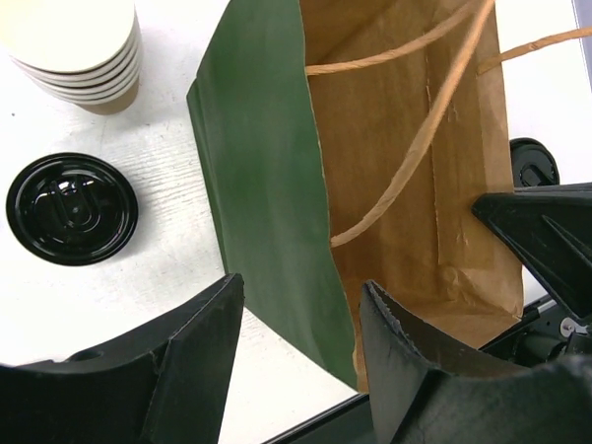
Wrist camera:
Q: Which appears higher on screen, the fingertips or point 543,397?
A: the fingertips
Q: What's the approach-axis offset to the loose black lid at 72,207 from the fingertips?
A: 13.5 centimetres
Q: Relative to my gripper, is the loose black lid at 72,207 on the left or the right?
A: left
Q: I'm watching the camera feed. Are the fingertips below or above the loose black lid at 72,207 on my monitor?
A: below
